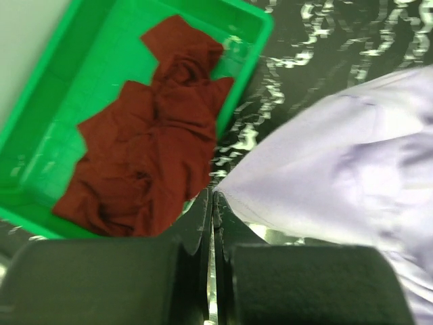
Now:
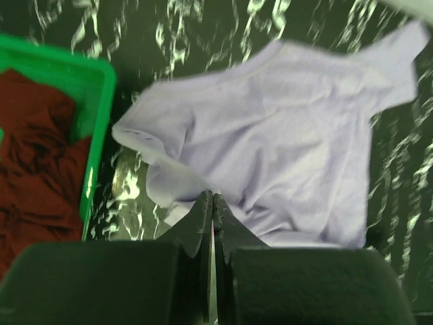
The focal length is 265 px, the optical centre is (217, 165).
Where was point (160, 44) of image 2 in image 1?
[306, 17]
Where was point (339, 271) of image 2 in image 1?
on the gripper
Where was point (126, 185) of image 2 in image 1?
[241, 137]
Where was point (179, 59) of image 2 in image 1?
[320, 34]
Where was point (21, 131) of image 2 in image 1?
[183, 53]
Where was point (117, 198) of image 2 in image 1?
[232, 146]
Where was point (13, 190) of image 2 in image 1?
[165, 98]
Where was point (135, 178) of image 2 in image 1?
[255, 131]
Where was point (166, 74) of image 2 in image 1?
[305, 44]
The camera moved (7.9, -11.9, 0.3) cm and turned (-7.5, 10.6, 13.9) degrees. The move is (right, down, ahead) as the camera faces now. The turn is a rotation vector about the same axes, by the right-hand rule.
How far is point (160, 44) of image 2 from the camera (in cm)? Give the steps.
Same point in image 1: (306, 17)
Lens distortion: small
Corrected for the turn = (306, 17) rotated by (7.5, -10.6, -13.9) degrees = (216, -39)
Disparity in y = -39 - 44 = -83 px
Pixels from centre = -39 - 165 = -204 px
Depth = (focal length × move down - pixels from centre × move ahead) / disparity = (265 × (-11.9) - (-204) × 0.3) / (-83) = (-3153.5 - (-61.2)) / (-83) = -3092.3 / (-83) = 37.3 cm
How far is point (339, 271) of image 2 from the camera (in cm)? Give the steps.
Same point in image 1: it moves with the camera, so can't triangulate
Estimated depth ≈ 3.1 cm
